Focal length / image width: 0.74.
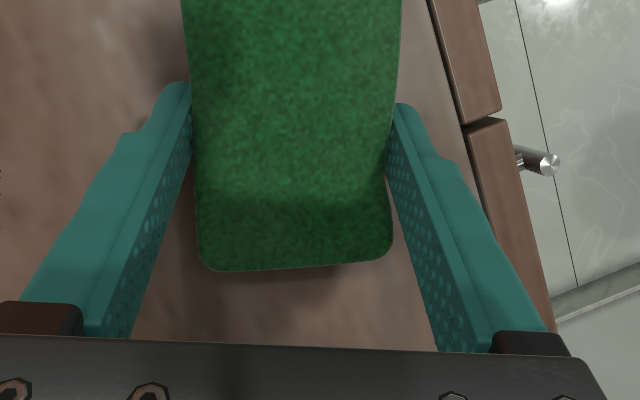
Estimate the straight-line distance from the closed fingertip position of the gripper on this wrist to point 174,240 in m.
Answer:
0.067

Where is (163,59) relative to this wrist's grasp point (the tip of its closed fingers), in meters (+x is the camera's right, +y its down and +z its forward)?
(-0.045, -0.020, 0.001)

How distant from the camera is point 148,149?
0.388 feet

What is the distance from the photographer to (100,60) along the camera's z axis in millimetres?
164

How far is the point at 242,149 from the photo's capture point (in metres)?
0.146

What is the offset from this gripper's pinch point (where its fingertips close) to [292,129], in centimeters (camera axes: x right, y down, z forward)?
(0.1, 0.8, -1.8)

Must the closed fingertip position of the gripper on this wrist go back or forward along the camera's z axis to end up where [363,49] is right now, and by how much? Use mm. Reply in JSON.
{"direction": "back", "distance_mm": 22}

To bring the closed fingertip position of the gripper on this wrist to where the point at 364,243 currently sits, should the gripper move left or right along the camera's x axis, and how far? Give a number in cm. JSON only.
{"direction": "right", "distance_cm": 2.4}

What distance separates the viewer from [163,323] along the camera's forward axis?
191 mm

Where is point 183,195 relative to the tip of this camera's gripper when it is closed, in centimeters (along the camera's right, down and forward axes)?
(-4.2, 2.7, 1.4)

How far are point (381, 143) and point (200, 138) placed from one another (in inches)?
2.20

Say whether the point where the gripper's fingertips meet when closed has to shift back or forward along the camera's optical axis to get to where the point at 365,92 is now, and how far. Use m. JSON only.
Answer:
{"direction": "back", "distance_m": 0.018}

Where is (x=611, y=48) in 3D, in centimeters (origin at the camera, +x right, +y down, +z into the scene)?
(63.9, -33.2, 105.1)

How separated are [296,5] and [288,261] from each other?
79 millimetres

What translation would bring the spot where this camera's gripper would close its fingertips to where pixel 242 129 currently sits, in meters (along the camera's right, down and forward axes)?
(-0.014, 0.008, -0.021)

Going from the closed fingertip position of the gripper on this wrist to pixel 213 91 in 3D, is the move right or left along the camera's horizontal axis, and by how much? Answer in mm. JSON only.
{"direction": "left", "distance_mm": 22}

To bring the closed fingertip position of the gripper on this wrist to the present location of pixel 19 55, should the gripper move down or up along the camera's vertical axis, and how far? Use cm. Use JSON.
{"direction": "up", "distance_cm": 1.9}

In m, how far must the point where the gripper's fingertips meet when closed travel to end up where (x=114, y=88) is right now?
0.063

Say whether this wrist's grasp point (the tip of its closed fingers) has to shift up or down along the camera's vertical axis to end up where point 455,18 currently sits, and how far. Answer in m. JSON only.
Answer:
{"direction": "up", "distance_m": 0.039}

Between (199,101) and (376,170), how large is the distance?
0.059 meters
